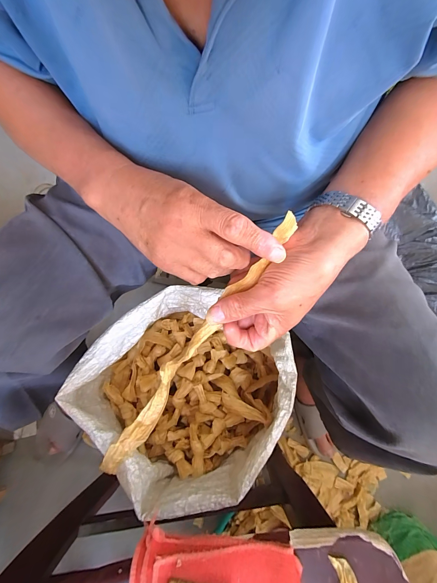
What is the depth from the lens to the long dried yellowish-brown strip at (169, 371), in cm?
30.5
